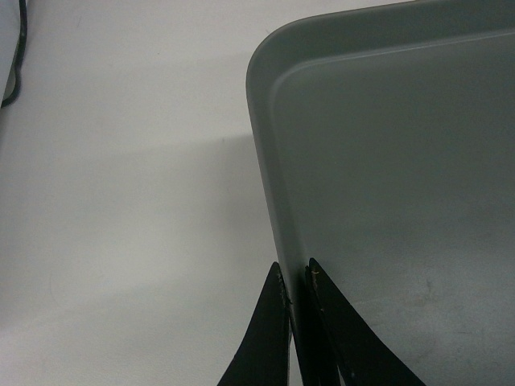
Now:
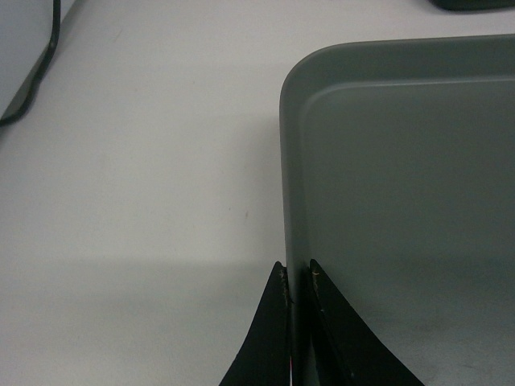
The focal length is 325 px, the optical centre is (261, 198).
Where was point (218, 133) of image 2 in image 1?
[168, 92]
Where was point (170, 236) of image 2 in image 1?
[151, 172]
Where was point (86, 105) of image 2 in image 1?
[45, 88]
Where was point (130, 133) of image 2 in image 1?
[93, 104]
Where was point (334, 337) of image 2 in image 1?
on the gripper
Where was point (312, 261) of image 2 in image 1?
on the gripper
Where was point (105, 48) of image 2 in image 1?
[44, 37]
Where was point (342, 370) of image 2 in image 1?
on the gripper
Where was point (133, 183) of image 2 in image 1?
[108, 141]
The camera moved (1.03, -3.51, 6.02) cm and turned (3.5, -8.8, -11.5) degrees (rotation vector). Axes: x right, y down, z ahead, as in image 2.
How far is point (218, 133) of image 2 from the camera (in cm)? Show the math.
In image 1: (168, 92)
Lens distortion: small
With the camera's turn undone = (168, 92) rotated by (-3.5, 8.8, 11.5) degrees = (241, 105)
Shift in y = 105 - 133 = -28 px
Pixels from centre = 105 - 198 = -93 px
Depth = (focal length * move down - pixels from centre * move ahead) / shift = (325 * (-3.51) - (-93) * 6.02) / (-28) = (-1140.75 - (-559.86)) / (-28) = -580.89 / (-28) = 20.7 cm
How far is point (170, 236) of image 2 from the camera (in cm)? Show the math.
In image 1: (151, 172)
Lens distortion: small
With the camera's turn undone = (151, 172) rotated by (-3.5, 8.8, 11.5) degrees = (209, 177)
Shift in y = 177 - 236 = -59 px
Pixels from centre = 177 - 198 = -21 px
Depth = (focal length * move down - pixels from centre * move ahead) / shift = (325 * (-3.51) - (-21) * 6.02) / (-59) = (-1140.75 - (-126.42)) / (-59) = -1014.33 / (-59) = 17.2 cm
